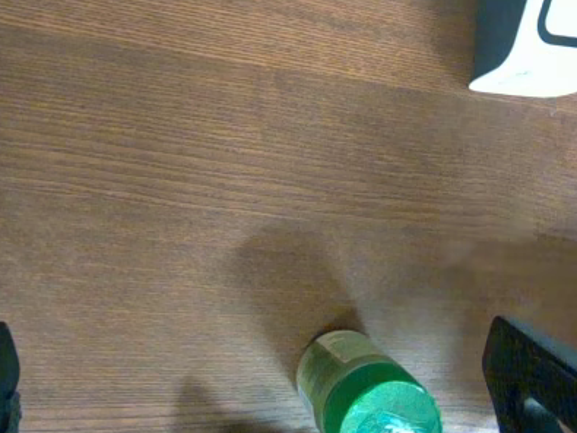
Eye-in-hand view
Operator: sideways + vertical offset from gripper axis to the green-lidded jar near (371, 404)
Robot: right 0.067 m, then down 0.164 m
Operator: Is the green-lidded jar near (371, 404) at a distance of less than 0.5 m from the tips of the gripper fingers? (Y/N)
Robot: Y
